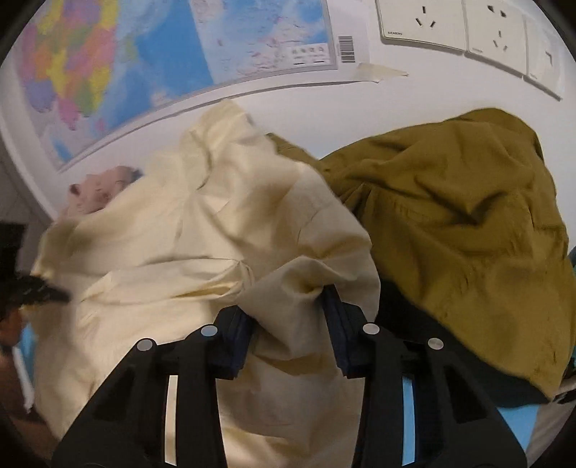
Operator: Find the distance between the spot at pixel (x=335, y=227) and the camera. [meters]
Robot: 0.110 m
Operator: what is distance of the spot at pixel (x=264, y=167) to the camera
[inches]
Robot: 5.7 in
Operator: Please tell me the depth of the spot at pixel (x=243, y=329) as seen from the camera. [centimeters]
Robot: 7.9 cm
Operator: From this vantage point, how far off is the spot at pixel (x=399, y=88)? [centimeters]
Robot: 17.2 cm
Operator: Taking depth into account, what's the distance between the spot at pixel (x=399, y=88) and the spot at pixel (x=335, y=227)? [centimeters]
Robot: 18.7 cm
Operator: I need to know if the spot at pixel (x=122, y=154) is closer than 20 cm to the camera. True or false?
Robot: false
